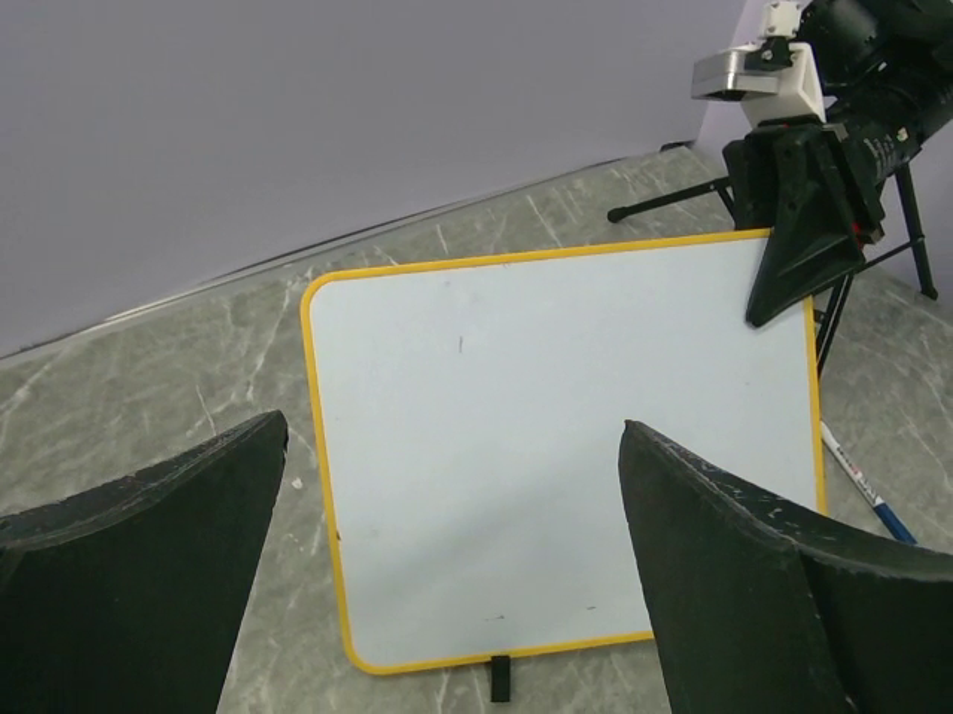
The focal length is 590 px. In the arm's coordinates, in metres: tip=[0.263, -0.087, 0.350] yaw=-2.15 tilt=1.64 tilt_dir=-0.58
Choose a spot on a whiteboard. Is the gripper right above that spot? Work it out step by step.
Whiteboard: at (478, 383)
Going straight down, the gripper lands: below the picture
Error right in the picture ≈ 0.015 m
Error up in the picture ≈ 0.171 m
Picture right, in the arm's axes = (cos(yaw), sin(yaw)) = (cos(-2.15), sin(-2.15)) = (-0.547, -0.837)
Picture up, in the arm's axes = (-sin(yaw), cos(yaw)) = (0.837, -0.547)
Move = error right × picture right + error up × picture up = 0.015 × (-0.547, -0.837) + 0.171 × (0.837, -0.547) = (0.135, -0.106) m
New position = tip + move = (0.263, -0.087) + (0.135, -0.106) = (0.398, -0.193) m
Distance to move = √(0.135² + (-0.106)²) = 0.172 m
Lined up (within 0.02 m)? 0.172 ≥ 0.02, so no
